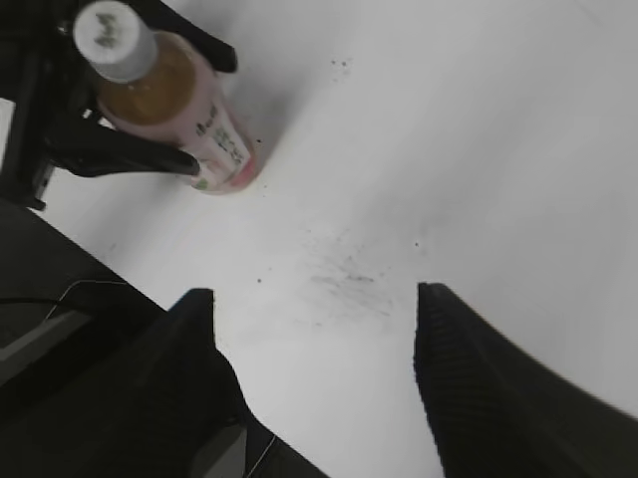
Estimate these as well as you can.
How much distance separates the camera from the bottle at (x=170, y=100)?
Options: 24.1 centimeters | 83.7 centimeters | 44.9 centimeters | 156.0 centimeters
24.1 centimeters
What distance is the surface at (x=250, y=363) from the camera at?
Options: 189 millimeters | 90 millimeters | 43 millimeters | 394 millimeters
394 millimeters
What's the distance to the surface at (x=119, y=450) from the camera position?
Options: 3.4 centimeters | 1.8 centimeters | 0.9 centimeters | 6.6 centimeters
6.6 centimeters
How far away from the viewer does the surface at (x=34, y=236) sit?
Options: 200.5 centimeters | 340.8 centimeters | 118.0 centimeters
118.0 centimeters
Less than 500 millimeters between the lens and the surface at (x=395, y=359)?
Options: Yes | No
Yes
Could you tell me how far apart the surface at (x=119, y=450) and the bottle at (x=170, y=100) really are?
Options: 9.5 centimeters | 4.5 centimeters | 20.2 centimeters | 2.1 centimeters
20.2 centimeters
